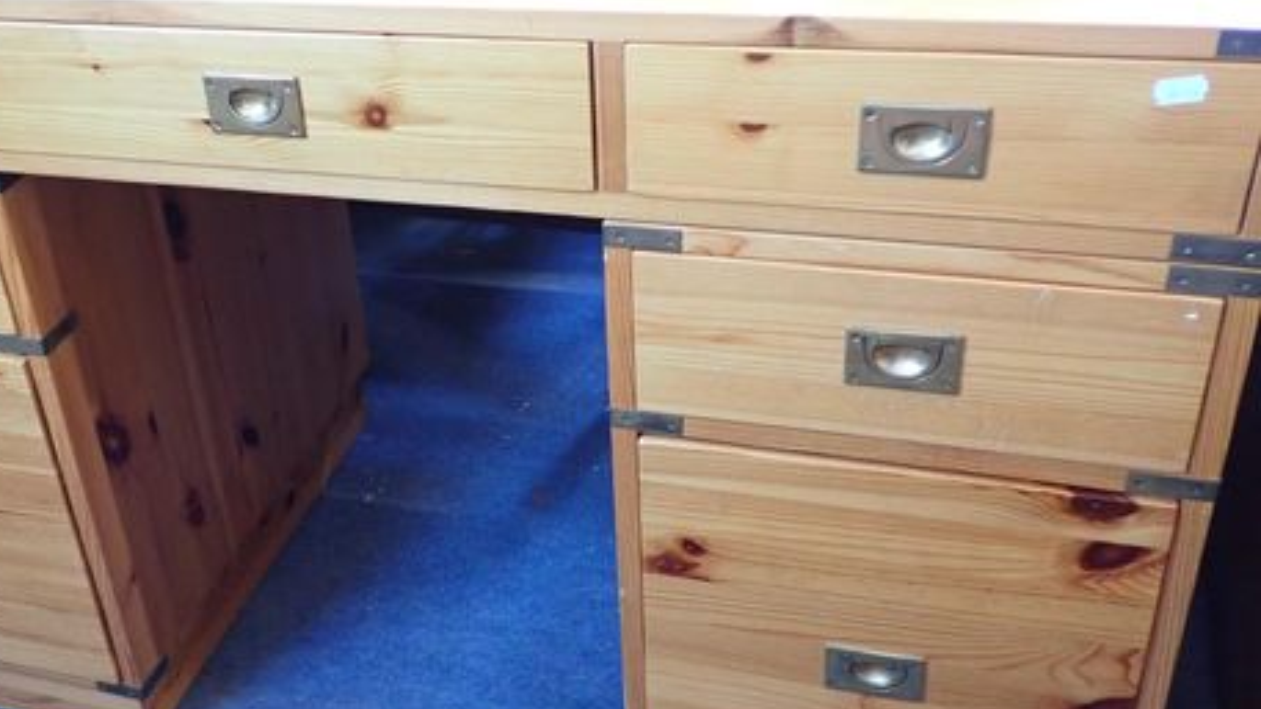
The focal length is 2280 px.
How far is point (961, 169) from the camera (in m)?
1.571
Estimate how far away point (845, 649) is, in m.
1.842
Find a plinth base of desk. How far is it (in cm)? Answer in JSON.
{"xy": [89, 693], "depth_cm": 226.1}
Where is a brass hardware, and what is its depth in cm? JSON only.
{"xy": [922, 142], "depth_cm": 157.9}
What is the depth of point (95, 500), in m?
2.103
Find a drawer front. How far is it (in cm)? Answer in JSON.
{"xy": [332, 100], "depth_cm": 172.3}
